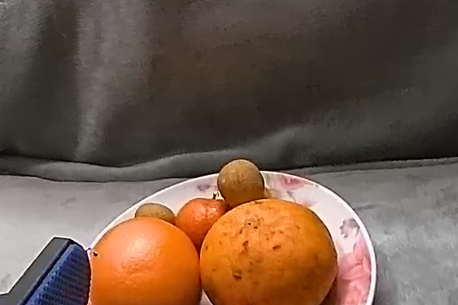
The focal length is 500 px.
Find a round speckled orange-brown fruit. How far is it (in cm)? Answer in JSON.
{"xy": [270, 252], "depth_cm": 23.1}
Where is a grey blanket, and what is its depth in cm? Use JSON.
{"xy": [442, 14], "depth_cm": 30.9}
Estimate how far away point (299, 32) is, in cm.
33.0
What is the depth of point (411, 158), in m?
0.370
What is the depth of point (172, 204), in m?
0.328
